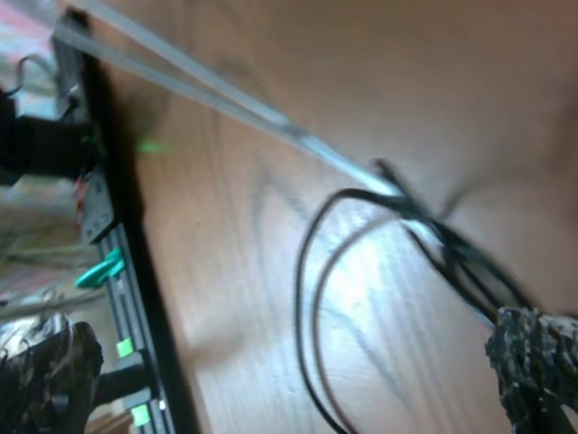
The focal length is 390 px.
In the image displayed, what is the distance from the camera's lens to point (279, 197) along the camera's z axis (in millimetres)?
293

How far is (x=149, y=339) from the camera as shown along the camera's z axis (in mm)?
360

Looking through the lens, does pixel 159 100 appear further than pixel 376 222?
Yes

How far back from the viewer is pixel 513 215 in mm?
200

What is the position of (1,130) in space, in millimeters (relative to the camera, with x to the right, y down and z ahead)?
(-257, -77, 343)

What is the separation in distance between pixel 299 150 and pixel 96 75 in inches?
12.48

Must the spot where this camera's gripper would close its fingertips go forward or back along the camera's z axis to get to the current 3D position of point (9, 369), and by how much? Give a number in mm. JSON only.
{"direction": "back", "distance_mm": 26}

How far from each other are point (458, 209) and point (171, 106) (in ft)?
0.924

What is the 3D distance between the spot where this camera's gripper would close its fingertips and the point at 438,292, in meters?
0.153

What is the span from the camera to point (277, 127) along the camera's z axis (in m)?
0.296

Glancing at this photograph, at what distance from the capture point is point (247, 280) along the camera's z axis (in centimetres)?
31.2

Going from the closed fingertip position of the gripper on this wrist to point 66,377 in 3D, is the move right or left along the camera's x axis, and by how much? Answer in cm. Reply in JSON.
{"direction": "left", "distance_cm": 4.6}

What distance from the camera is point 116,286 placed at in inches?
15.54

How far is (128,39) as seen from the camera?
42.9cm

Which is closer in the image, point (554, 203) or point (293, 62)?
point (554, 203)

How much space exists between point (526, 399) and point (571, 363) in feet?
0.063

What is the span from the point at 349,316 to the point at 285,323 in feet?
0.177

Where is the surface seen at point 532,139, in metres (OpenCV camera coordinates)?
(0.122, -0.039, 0.195)

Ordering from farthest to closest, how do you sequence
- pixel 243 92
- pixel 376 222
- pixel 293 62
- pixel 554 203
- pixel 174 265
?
1. pixel 174 265
2. pixel 243 92
3. pixel 293 62
4. pixel 376 222
5. pixel 554 203

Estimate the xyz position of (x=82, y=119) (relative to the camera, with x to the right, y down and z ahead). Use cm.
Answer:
(-22.8, -10.7, 42.6)

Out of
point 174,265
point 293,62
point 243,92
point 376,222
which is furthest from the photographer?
point 174,265

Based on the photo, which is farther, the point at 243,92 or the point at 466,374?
the point at 243,92

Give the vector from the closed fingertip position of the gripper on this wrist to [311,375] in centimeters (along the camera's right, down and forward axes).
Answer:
(1.7, 7.6, 17.8)

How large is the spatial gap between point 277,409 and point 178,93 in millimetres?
290

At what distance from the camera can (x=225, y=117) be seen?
0.330m

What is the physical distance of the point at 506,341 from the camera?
88mm

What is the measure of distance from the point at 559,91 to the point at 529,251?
7.9 cm
